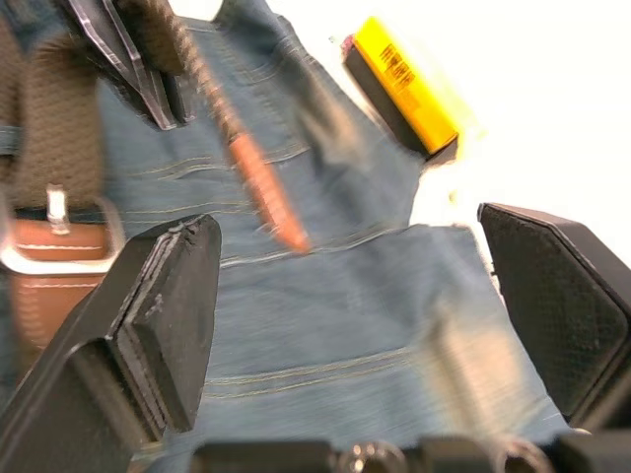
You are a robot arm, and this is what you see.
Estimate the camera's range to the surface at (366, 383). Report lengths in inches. The surface at (366, 383) sits about 9.8 in away.
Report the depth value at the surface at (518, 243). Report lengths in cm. Looks like 8.6 cm.
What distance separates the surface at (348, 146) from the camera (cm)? 35.8 cm, roughly.
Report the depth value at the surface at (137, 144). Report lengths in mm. 234 mm, roughly.
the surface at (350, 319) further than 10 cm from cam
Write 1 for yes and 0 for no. 1
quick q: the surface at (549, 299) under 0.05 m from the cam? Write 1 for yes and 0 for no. 0
